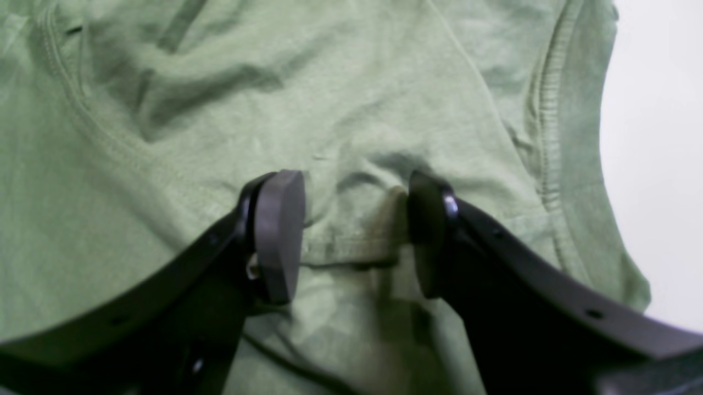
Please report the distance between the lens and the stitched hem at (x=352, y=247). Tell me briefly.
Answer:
110 millimeters.
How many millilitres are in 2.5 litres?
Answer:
2.5 litres is 2500 millilitres.
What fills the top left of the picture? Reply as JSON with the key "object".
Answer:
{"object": "green fabric"}
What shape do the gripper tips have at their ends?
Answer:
The tips have blunt ends with rounded corners.
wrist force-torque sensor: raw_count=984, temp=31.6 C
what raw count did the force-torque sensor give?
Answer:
984 counts
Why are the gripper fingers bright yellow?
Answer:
They aren't, they're black.
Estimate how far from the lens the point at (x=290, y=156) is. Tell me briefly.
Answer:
Roughly 119 millimeters.
